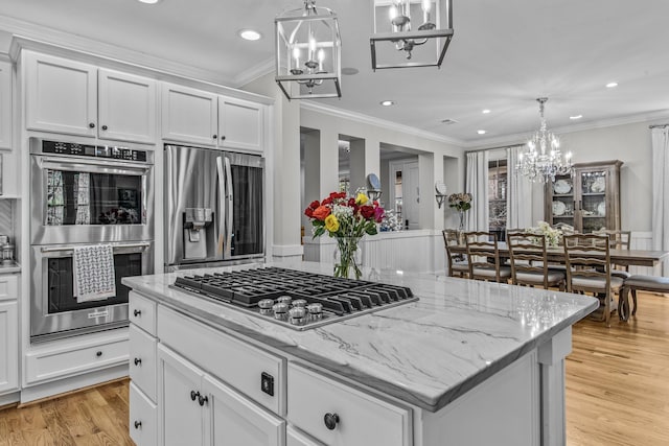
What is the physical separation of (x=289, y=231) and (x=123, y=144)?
1.50 meters

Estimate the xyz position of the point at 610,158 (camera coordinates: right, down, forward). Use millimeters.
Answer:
(4275, -1002, 6141)

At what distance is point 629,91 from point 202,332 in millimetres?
5504

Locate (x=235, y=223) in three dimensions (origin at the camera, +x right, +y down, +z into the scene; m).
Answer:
(-0.84, 0.00, 3.39)

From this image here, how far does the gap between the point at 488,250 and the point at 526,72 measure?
2062 millimetres

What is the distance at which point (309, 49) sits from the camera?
5.58ft

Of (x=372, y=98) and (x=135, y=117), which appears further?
(x=372, y=98)

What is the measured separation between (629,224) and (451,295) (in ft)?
19.8

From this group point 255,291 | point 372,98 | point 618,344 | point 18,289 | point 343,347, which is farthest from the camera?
point 372,98

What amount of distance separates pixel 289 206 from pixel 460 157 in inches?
203

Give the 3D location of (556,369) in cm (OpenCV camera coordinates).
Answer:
(70, 46, 126)

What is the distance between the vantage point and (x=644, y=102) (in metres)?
5.18

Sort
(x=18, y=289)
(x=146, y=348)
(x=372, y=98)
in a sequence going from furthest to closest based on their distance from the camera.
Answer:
(x=372, y=98) → (x=18, y=289) → (x=146, y=348)

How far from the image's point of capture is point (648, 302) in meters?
5.22

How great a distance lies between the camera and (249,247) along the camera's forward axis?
11.4 feet

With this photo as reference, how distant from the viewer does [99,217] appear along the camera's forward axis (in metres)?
2.79

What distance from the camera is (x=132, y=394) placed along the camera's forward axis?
1961 mm

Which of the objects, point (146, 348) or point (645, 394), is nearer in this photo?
point (146, 348)

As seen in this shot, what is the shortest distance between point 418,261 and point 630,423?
4.64m

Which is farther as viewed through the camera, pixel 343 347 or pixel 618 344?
pixel 618 344

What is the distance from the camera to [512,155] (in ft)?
23.4

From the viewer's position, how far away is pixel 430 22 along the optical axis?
142cm

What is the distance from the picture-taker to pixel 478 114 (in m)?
5.69
